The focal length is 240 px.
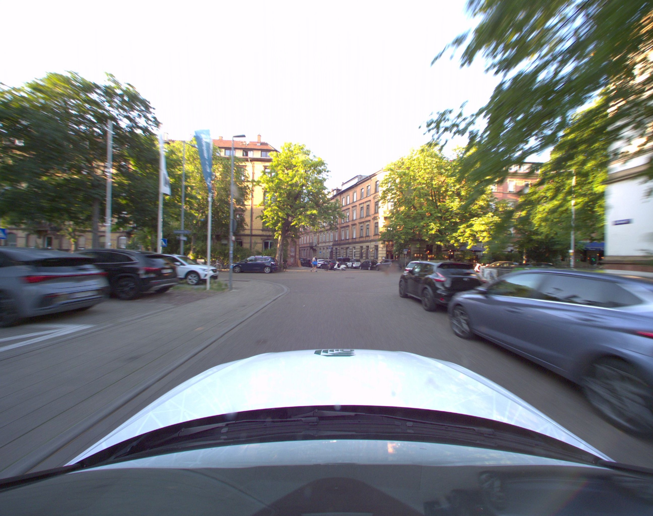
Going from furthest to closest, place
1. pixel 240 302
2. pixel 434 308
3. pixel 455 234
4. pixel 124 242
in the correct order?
pixel 124 242
pixel 455 234
pixel 240 302
pixel 434 308

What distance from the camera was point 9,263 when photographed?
16.0ft

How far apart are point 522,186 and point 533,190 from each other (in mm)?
326

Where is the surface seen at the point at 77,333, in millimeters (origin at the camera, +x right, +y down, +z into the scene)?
(-4860, 1448, 4687)

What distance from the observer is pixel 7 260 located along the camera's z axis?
194 inches

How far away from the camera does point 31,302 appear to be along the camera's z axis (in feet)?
15.8

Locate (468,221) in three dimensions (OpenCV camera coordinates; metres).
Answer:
(15.38, -3.92, 27.42)

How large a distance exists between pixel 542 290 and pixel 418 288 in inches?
194

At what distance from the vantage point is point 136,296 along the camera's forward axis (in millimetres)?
7772

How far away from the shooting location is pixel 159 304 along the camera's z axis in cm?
729

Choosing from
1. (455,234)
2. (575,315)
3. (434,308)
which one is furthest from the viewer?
(455,234)

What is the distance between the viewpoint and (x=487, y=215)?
25409 millimetres

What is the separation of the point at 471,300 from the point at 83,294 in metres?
8.31

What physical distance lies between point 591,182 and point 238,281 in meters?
15.5

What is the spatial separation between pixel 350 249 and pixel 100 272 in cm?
4281

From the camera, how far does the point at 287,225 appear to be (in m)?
25.9

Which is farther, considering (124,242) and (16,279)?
(124,242)

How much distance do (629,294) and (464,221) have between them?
2711 centimetres

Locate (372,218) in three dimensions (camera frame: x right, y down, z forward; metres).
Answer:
(6.88, -6.16, 40.30)

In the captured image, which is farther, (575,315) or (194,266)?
(194,266)

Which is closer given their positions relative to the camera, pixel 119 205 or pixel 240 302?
pixel 240 302

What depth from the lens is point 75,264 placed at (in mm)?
5630

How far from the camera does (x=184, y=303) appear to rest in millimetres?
7672
